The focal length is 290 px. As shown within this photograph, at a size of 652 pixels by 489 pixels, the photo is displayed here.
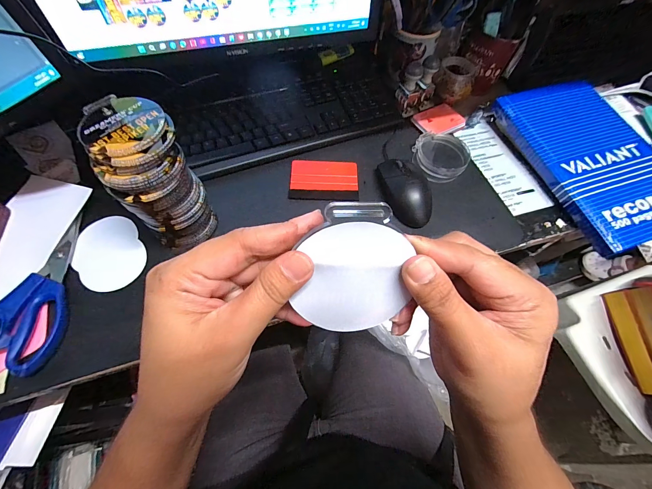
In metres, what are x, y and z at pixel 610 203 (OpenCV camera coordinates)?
(0.389, -0.056, 0.398)

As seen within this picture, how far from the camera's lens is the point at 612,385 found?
0.58 m

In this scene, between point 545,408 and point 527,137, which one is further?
point 545,408

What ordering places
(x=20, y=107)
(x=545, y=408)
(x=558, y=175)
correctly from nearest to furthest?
1. (x=20, y=107)
2. (x=558, y=175)
3. (x=545, y=408)

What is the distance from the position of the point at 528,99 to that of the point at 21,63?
27.62 inches

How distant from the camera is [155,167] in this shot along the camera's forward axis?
0.28 meters

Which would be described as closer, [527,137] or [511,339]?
[511,339]

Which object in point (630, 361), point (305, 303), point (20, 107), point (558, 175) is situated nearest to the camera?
point (305, 303)

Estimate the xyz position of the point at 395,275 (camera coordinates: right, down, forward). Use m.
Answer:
(0.039, 0.017, 0.162)

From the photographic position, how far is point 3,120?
0.34 m

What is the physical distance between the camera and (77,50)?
37.3cm

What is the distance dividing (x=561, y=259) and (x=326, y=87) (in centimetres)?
100.3

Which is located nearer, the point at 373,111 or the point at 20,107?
the point at 20,107

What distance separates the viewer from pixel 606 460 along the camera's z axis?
0.86 metres

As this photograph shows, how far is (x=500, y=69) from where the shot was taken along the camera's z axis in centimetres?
52.3

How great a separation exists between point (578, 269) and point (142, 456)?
4.430ft

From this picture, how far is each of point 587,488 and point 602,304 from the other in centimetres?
47.9

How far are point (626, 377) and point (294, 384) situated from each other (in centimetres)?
69.3

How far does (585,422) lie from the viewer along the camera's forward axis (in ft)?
2.90

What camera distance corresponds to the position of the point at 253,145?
1.426ft

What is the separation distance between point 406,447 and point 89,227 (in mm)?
517

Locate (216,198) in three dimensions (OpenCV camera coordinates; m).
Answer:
(-0.150, -0.064, 0.399)

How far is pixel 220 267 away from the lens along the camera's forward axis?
5.57 inches
